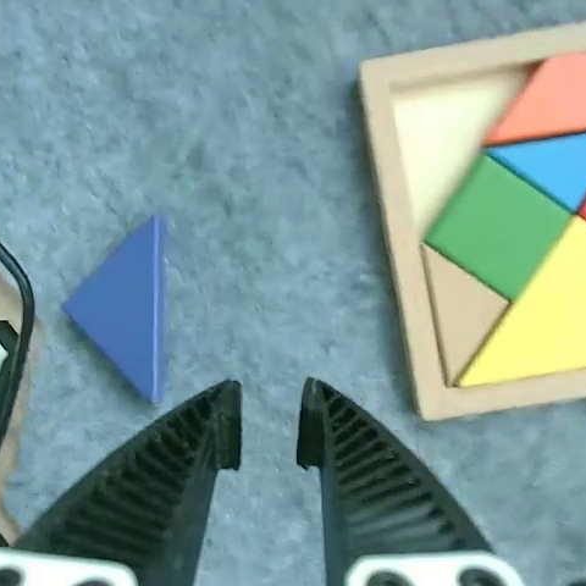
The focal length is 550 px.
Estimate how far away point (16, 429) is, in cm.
19.8
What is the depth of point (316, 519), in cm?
19.2
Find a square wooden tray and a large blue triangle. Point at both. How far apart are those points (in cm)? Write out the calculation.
Square wooden tray: at (421, 90), depth ~ 18.8 cm
Large blue triangle: at (114, 305), depth ~ 18.8 cm
Offset in the image plane ~ 12.8 cm
Depth offset = 18.8 - 18.8 = 0.0 cm
Distance = sqrt(offset in the image plane**2 + depth offset**2) = sqrt(12.8**2 + 0.0**2) = 12.8 cm
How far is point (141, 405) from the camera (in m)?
0.20
